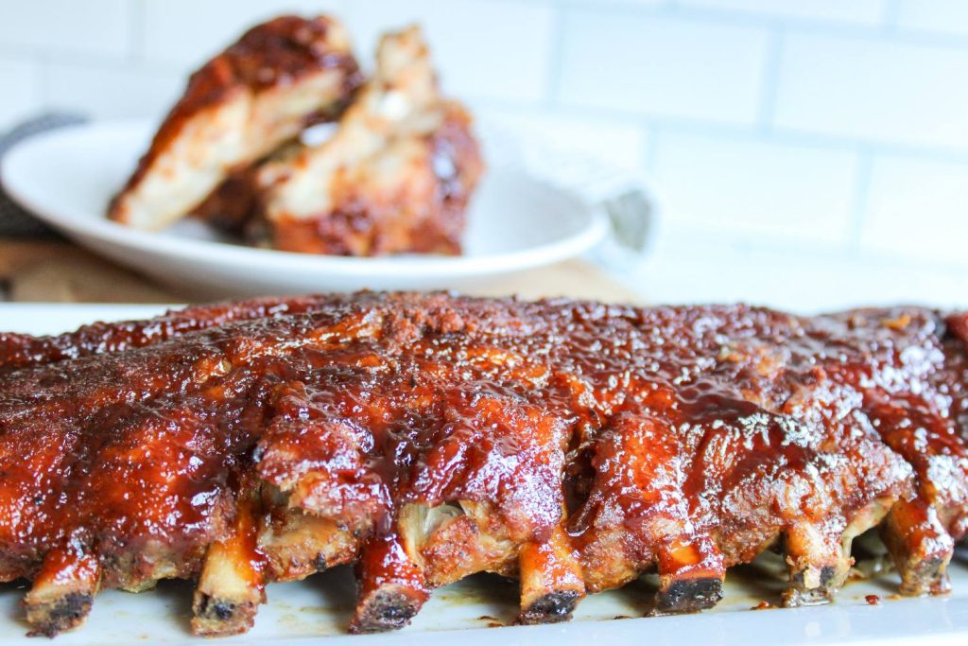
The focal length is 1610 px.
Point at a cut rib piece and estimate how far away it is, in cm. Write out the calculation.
Location: (238, 114)
Opposite edges: (112, 218), (340, 27)
Span in pixels = sqrt((340 - 112)^2 + (218 - 27)^2) = 297 px
Real span: about 10.0 cm
Distance = focal length * real span / span in pixels = 1610 * 10.0 / 297 = 54.2 cm
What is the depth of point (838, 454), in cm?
38.0
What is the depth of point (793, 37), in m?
0.776
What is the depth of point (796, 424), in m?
0.380
